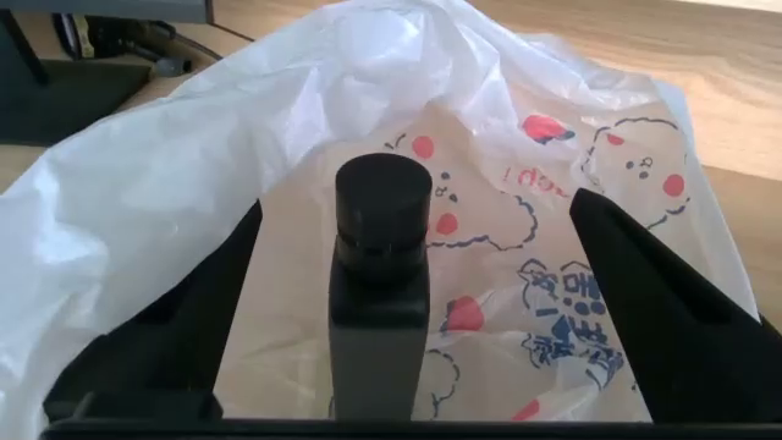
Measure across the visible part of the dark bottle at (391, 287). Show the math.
Real span ~ 3.2 cm
Opposite edges: (329, 286), (429, 288)
Span in the image = sqrt((429 - 329)**2 + (288 - 286)**2) = 100 px
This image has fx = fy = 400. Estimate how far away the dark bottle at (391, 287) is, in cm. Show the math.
Distance from the camera = focal length * real span / span in the image = 400 * 3.2 / 100 = 12.8 cm
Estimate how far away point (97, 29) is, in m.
0.524
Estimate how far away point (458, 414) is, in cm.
19.8
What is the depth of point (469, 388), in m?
0.205
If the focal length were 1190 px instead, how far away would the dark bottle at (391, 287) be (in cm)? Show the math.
Distance from the camera = focal length * real span / span in the image = 1190 * 3.2 / 100 = 38.1 cm
